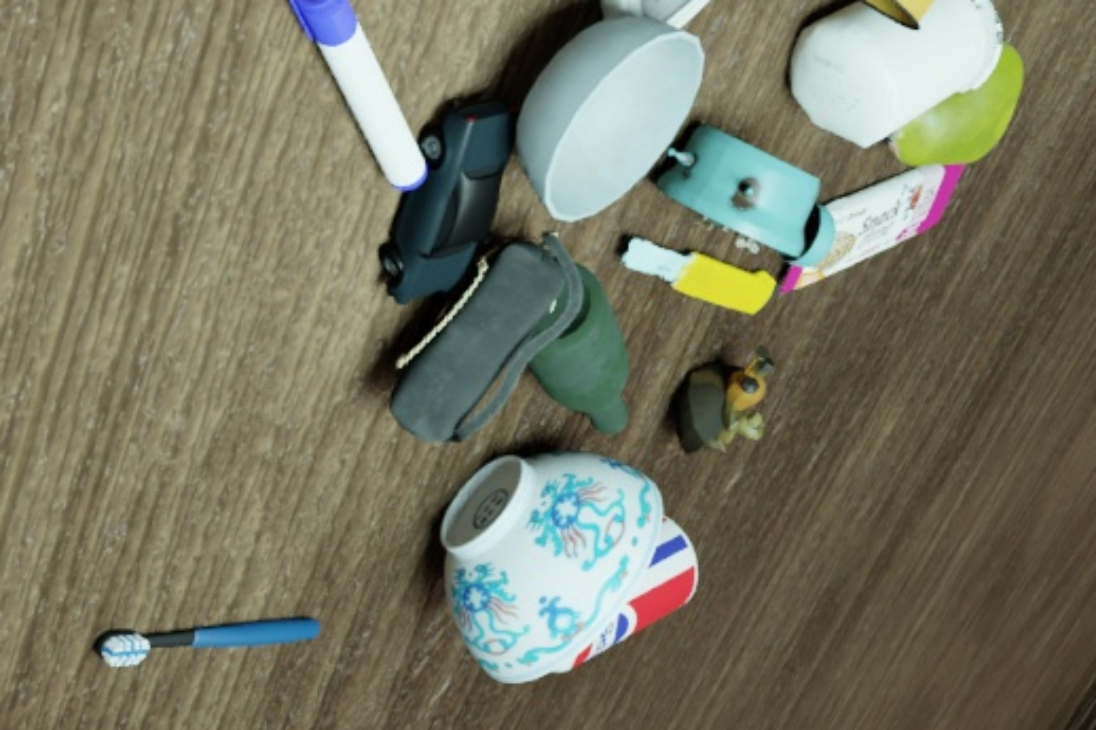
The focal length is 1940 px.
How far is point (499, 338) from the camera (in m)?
0.948
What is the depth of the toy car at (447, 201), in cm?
90.9
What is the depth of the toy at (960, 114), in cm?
127.3
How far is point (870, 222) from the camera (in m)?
1.330
